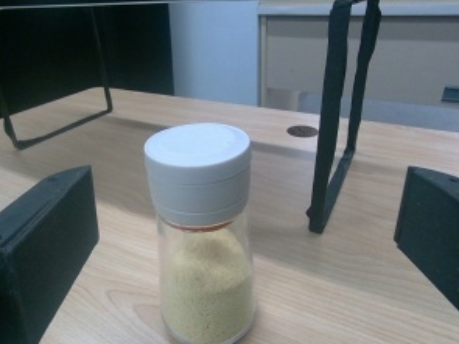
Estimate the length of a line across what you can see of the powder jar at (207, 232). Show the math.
Physical size ~ 6.1 cm
Edge pixels: (158, 234), (248, 232)
Apparent size = sqrt((248 - 158)**2 + (234 - 232)**2) = 90 px
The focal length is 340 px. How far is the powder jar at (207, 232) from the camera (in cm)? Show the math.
Distance = focal length * physical size / apparent size = 340 * 6.1 / 90 = 23.0 cm
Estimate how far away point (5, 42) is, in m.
1.156
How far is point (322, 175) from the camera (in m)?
0.338
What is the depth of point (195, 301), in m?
0.233
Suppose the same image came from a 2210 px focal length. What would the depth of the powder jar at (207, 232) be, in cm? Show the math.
Distance = focal length * physical size / apparent size = 2210 * 6.1 / 90 = 149.8 cm
